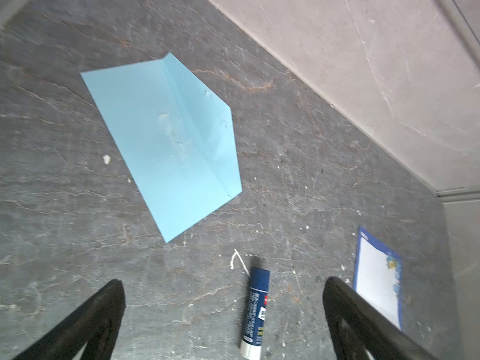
Is the gripper to the right or left of the envelope located at (167,118) in the image?
right
The glue stick located at (250,346) remains still. In the picture, must the envelope located at (167,118) travel down or up to get to it?
down
To reach the envelope located at (167,118), does the glue stick located at (250,346) need to go left or right, judging by the image?
left
gripper goes 180 mm forward, fingertips past the glue stick located at (250,346)?
Yep.
